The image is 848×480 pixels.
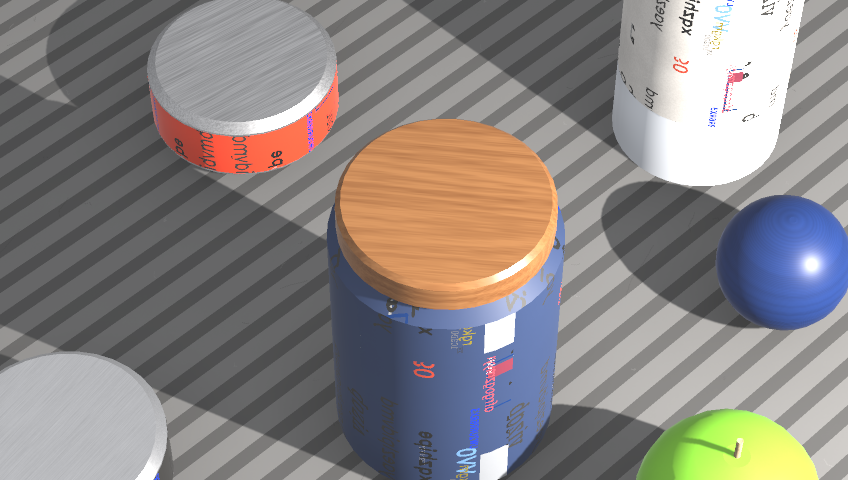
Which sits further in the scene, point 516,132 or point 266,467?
point 516,132

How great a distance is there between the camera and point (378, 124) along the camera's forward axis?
993 millimetres

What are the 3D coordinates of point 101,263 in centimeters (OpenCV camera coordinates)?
(-14.0, 1.0, 94.4)

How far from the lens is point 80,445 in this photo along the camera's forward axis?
33.24 inches

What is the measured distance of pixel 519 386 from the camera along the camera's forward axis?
82.5 centimetres

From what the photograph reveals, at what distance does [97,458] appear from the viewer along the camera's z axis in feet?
2.758

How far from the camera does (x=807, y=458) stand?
0.819 metres

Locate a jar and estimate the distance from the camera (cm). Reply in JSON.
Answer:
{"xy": [445, 300], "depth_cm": 77.1}

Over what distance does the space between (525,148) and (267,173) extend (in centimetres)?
20.1

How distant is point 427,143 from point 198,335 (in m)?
0.167

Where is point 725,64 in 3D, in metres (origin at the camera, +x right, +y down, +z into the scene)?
(0.126, -0.073, 0.908)

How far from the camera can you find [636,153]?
3.194 ft

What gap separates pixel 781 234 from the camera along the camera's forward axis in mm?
882

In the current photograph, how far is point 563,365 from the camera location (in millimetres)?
910

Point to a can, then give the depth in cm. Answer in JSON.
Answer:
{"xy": [243, 85], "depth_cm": 96.1}

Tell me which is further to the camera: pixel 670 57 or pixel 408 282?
pixel 670 57

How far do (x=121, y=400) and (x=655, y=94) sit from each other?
265 mm

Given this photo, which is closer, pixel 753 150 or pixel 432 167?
pixel 432 167

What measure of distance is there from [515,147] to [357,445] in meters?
0.146
